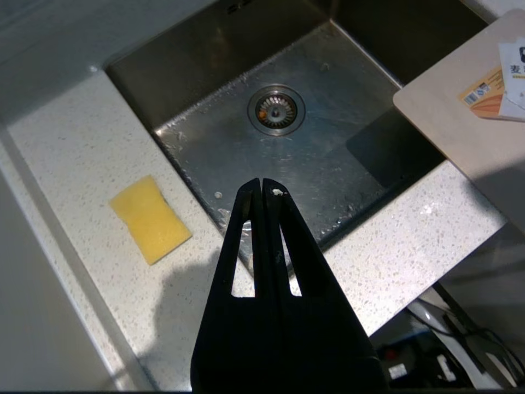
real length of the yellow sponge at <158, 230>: 95mm
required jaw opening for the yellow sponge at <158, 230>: 54mm
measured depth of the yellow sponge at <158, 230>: 413mm
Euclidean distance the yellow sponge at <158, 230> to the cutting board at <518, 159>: 454mm
